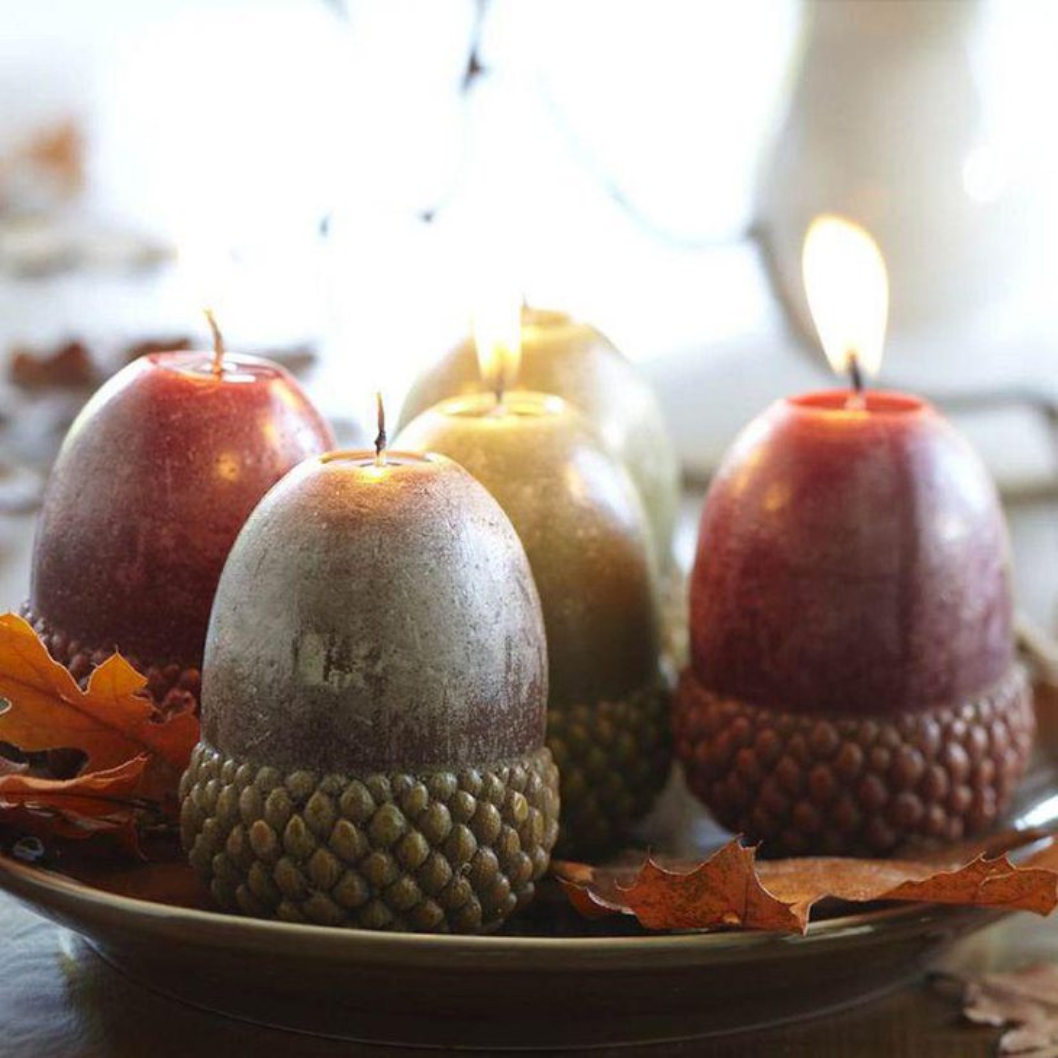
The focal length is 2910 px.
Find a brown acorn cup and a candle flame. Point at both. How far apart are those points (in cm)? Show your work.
Brown acorn cup: pixel (371, 842), depth: about 54.8 cm
Candle flame: pixel (847, 293), depth: about 65.5 cm
Offset across the image: about 15.1 cm
Depth offset = 65.5 - 54.8 = 10.7 cm
Total distance = sqrt(offset across the image^2 + depth offset^2) = sqrt(15.1^2 + 10.7^2) = 18.5 cm
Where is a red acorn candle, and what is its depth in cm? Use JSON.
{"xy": [854, 609], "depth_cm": 61.9}
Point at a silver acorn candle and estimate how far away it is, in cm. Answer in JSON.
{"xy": [373, 705], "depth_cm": 54.7}
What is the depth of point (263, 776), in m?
0.550
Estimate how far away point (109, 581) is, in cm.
60.2
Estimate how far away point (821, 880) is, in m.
0.591
